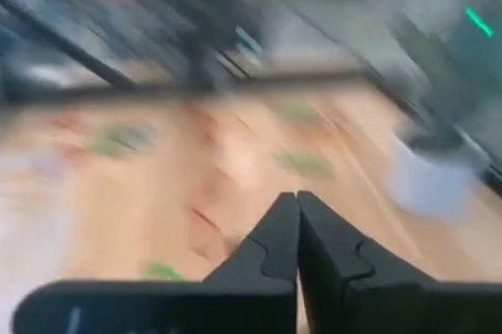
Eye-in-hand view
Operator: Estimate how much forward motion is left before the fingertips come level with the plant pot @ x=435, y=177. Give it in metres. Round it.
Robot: about 0.27 m
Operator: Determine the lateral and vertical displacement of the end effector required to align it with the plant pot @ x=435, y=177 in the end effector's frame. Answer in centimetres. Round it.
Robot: 19 cm right, then 11 cm down
